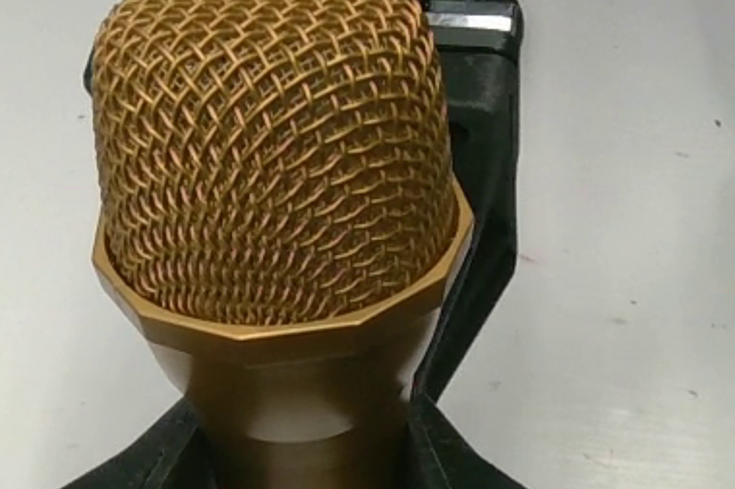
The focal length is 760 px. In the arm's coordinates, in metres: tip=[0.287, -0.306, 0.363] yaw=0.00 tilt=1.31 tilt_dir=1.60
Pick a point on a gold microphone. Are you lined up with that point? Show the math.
Gold microphone: at (287, 221)
Spot straight below the gripper: (313, 413)
Gap right in the image ~ 0.006 m (measured in the arm's xy plane; from this camera angle, the point appears left of the landing spot)
Gap up in the image ~ 0.003 m
Image right, in the arm's axes = (cos(yaw), sin(yaw)) = (cos(0.00), sin(0.00)) = (1.000, 0.000)
Image up, in the arm's axes = (-sin(yaw), cos(yaw)) = (0.000, 1.000)
Move = gap right * image right + gap up * image up = 0.006 * (1.000, 0.000) + 0.003 * (0.000, 1.000) = (0.006, 0.003) m
Target = tip + move = (0.287, -0.306) + (0.006, 0.003) = (0.293, -0.303) m
Length of the move = sqrt(0.006**2 + 0.003**2) = 0.007 m
Lined up (within 0.02 m)? 0.007 < 0.02, so yes
